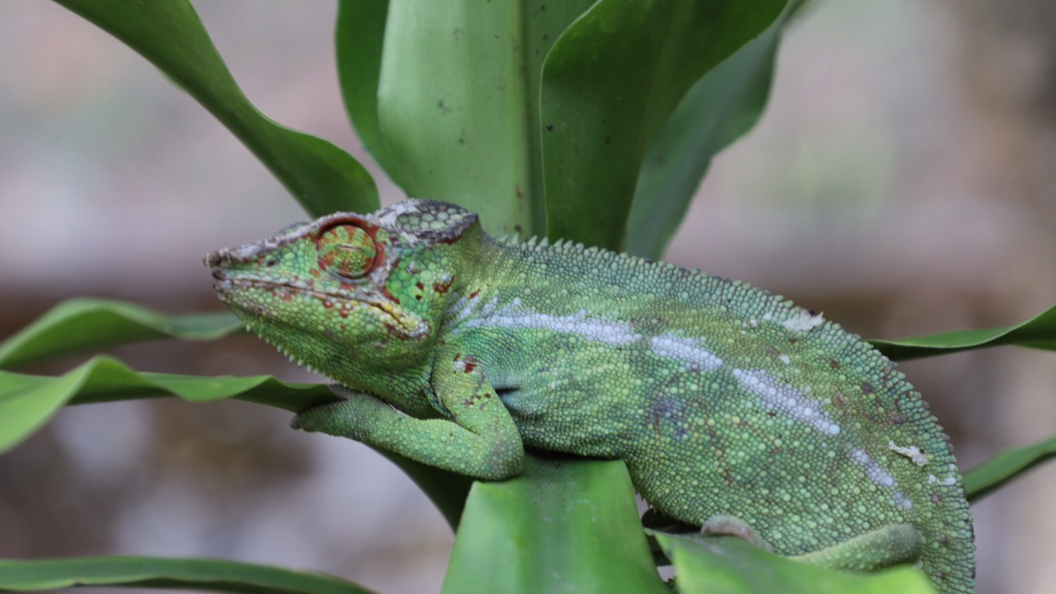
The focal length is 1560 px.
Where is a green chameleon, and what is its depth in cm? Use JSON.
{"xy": [611, 380], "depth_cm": 35.5}
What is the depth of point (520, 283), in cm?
36.2
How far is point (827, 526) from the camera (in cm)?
35.1
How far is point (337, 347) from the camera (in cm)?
36.2
